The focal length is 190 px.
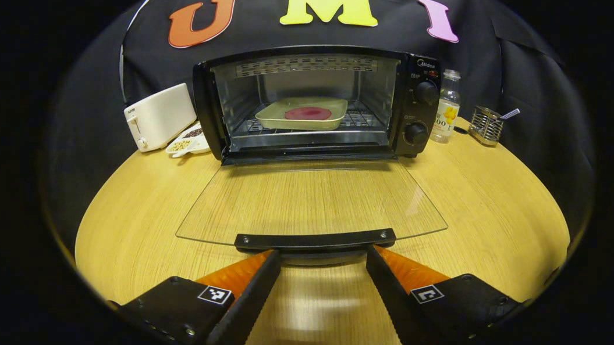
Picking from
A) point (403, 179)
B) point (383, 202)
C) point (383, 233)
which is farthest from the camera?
point (403, 179)

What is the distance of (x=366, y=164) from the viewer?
0.27 metres

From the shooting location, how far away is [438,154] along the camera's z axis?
282mm

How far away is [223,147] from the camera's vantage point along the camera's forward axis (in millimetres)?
260

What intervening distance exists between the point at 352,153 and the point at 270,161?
121mm

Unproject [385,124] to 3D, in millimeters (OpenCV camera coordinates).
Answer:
(113, -81, 244)

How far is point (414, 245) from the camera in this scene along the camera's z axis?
0.496 ft

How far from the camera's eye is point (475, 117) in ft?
1.05

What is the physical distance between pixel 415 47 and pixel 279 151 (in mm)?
635

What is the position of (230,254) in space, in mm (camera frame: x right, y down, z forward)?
(-79, 94, 161)

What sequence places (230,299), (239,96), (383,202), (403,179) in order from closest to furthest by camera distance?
(230,299), (383,202), (403,179), (239,96)

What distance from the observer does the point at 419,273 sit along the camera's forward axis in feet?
0.28

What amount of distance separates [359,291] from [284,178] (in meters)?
0.19

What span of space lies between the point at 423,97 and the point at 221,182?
309 mm

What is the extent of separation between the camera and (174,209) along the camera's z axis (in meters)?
0.21

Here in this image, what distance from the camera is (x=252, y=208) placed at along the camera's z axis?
211 mm

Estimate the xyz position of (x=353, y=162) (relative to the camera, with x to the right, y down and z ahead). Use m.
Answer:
(0.071, -0.018, 0.278)

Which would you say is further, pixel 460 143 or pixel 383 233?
pixel 460 143

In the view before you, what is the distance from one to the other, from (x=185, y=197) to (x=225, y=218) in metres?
0.09

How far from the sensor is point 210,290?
6.8 cm

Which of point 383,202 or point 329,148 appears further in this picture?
point 329,148

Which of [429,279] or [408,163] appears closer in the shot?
[429,279]

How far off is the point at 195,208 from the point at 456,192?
0.36 m
